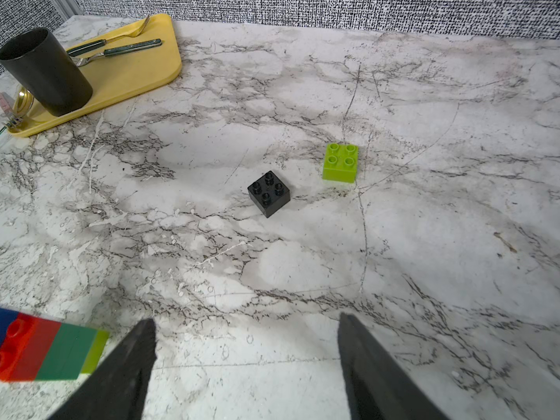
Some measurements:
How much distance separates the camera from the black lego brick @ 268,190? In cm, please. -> 27.2 cm
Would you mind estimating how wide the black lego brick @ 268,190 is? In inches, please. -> 1.4 in
